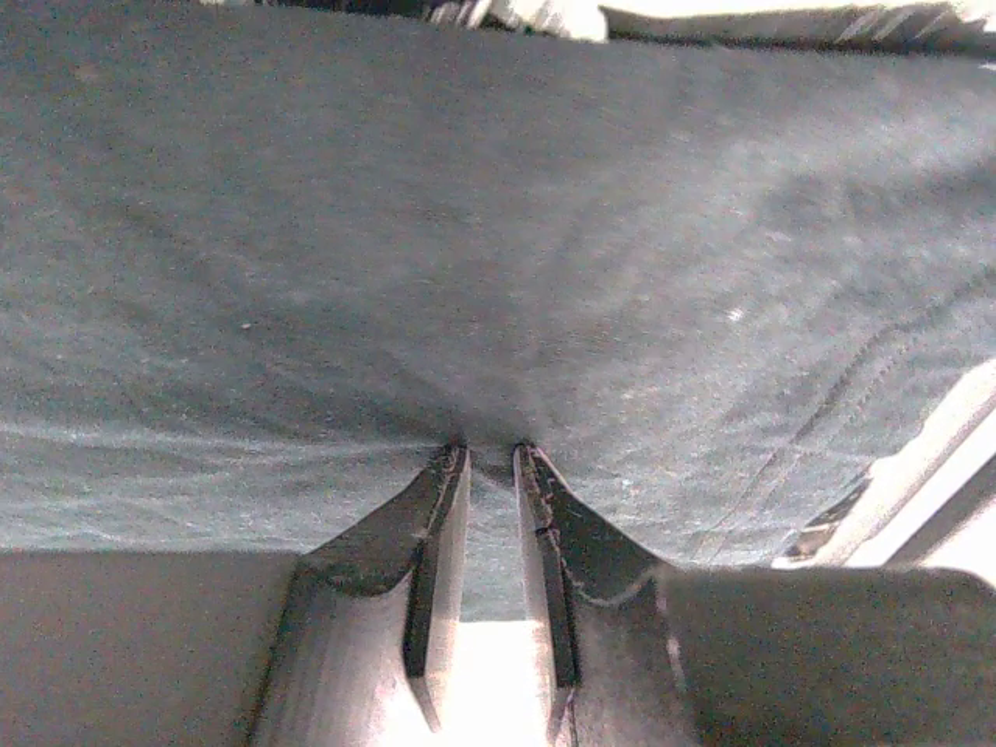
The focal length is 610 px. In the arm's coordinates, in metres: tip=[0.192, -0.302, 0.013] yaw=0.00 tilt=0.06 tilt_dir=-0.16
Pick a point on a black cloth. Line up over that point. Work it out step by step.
Black cloth: pixel (316, 245)
Where the gripper would land: (492, 456)
Gap right in the image: about -0.028 m
Gap up in the image: about 0.066 m
Image right, in the arm's axes = (cos(yaw), sin(yaw)) = (cos(0.00), sin(0.00)) = (1.000, 0.000)
Image up, in the arm's axes = (-sin(yaw), cos(yaw)) = (0.000, 1.000)
Move = gap right * image right + gap up * image up = -0.028 * (1.000, 0.000) + 0.066 * (0.000, 1.000) = (-0.028, 0.066) m
Target = tip + move = (0.192, -0.302) + (-0.028, 0.066) = (0.164, -0.236) m
Length of the move = sqrt((-0.028)^2 + 0.066^2) = 0.072 m
Lined up before the move (within 0.02 m)? 0.072 >= 0.02, so no
